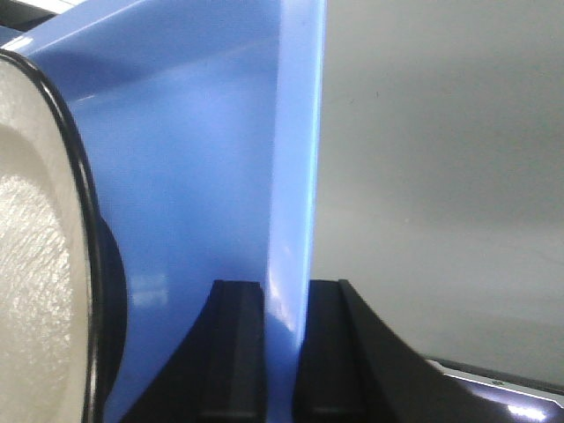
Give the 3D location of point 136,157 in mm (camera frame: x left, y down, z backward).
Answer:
(60, -16, -180)

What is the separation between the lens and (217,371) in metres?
0.07

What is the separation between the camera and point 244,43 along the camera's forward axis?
0.16 m

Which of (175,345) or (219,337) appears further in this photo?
(175,345)

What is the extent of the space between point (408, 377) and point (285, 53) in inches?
3.20

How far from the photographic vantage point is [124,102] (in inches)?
7.33

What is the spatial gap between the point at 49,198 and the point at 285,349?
10.6cm

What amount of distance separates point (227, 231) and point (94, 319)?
0.214 feet

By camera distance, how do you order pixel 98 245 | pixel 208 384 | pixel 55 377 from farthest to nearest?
pixel 55 377 > pixel 98 245 > pixel 208 384

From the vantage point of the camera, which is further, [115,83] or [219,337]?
[115,83]

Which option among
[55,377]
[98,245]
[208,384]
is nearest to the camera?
[208,384]

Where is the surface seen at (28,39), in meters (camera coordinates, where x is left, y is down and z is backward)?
(0.105, -0.065, -0.182)

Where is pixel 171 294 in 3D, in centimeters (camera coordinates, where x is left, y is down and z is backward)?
(4.2, 3.7, -16.6)

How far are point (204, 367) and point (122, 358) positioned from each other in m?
0.10

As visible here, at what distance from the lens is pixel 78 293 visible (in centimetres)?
10.3

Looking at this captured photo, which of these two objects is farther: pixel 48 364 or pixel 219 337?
pixel 48 364

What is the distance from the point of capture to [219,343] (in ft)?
0.27

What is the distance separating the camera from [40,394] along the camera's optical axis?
151 millimetres

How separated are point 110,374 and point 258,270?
5.9cm

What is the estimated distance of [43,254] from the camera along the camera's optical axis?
15.5 centimetres

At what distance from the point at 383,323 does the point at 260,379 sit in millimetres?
29

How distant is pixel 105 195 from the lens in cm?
19.0

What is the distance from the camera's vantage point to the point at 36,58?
18.1cm
